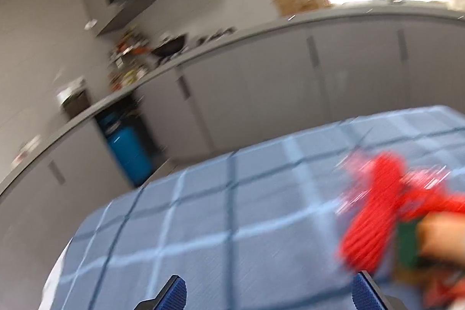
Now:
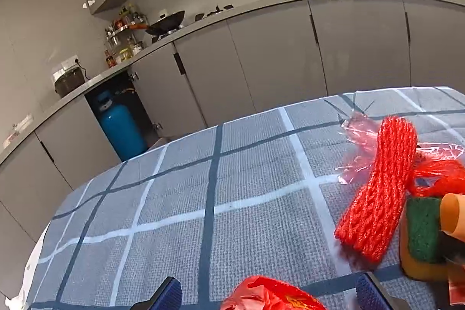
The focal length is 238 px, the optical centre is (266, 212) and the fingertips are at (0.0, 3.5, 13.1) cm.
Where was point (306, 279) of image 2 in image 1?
[313, 292]
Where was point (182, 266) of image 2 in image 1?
[208, 285]
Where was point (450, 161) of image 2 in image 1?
[434, 185]
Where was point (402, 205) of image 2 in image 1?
[393, 225]
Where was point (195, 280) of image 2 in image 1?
[220, 297]
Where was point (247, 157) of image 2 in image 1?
[260, 186]
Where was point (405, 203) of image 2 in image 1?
[395, 224]
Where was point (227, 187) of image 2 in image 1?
[244, 213]
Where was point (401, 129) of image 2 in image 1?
[390, 164]
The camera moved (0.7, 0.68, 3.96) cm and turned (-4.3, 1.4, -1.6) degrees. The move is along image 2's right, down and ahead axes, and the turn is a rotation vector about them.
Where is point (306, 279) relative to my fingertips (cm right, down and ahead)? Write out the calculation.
Match in image 1: (313, 292)
Lens distortion: small
Without the rotation = (313, 292) rotated by (4.3, -1.4, 1.6) degrees = (304, 273)
Parallax in y = 273 - 279 = -6 px, too small to triangulate
Depth ≈ 15.7 cm
Right of the camera = (x - centre x) · depth / focal length = (306 - 266) · 15.7 / 238 = 2.6 cm
Down from the camera = (y - centre y) · depth / focal length = (279 - 212) · 15.7 / 238 = 4.4 cm
From the fingertips = (right, down, depth) - fingertips = (2.6, 4.4, 15.7) - (0.0, 3.5, 13.1) = (2.6, 0.9, 2.6) cm
Between the fingers? no
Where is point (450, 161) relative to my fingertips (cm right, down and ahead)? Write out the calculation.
Match in image 1: (434, 185)
Lens distortion: too large to triangulate
Depth ≈ 13.7 cm
Right of the camera ≈ 13.9 cm
Down from the camera ≈ -3.9 cm
From the fingertips = (right, down, depth) - fingertips = (13.9, -3.9, 13.7) - (0.0, 3.5, 13.1) = (13.9, -7.4, 0.6) cm
Between the fingers? no
